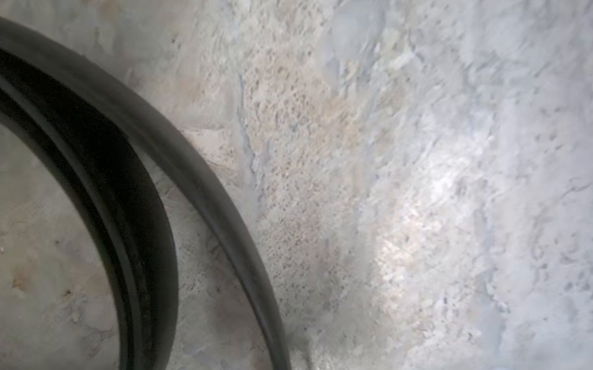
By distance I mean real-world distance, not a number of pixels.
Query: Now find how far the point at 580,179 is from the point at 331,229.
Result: Roughly 6.9 centimeters in a straight line.
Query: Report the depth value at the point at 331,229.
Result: 10.6 centimeters from the camera.
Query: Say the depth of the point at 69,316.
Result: 10.3 centimeters or so.
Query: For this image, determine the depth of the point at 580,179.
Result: Maybe 11.1 centimeters.
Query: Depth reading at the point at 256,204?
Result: It's 10.3 centimeters away.
